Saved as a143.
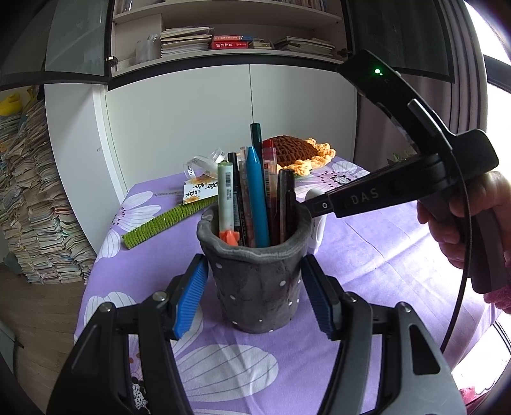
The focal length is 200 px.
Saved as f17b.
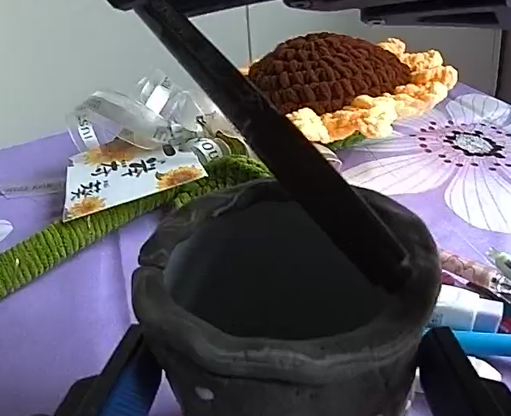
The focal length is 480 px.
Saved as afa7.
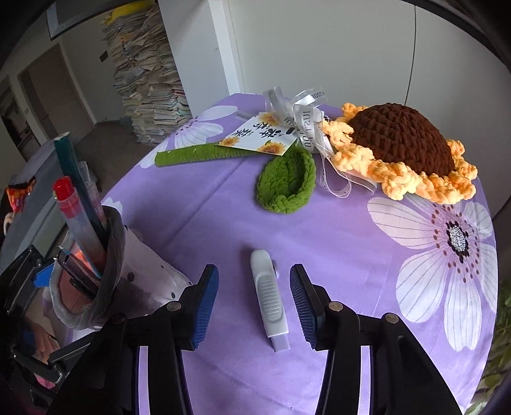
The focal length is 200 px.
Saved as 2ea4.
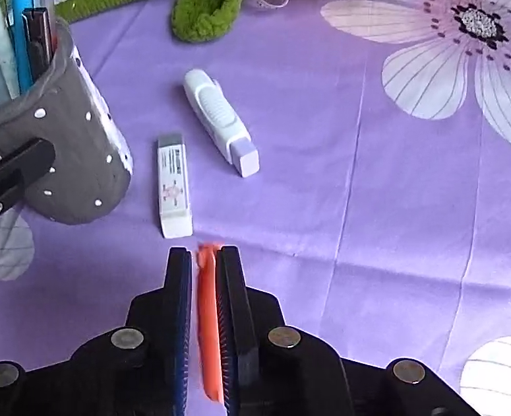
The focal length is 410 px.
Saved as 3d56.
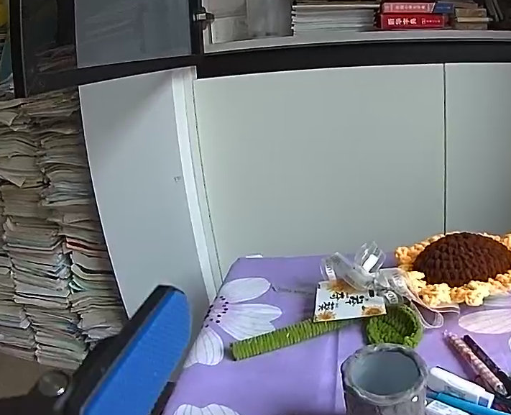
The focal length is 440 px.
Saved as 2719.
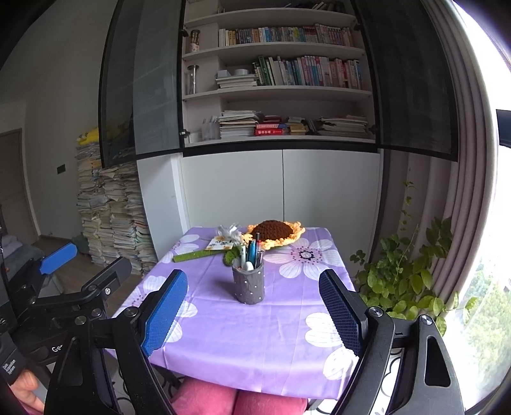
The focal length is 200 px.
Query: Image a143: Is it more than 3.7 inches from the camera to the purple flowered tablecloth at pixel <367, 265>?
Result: Yes
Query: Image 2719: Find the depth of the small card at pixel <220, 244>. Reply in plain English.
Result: It's about 25.1 inches away.
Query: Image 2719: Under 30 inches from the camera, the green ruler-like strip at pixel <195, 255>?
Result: Yes
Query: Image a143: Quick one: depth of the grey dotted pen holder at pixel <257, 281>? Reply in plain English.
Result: About 4.0 inches from the camera.
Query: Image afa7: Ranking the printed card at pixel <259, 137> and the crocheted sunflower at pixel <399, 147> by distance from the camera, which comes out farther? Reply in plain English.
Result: The more distant is the printed card.
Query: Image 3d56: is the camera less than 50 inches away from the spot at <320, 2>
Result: Yes
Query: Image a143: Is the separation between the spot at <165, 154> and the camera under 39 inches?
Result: Yes
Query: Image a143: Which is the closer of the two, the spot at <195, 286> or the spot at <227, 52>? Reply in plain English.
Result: That's the spot at <195, 286>.
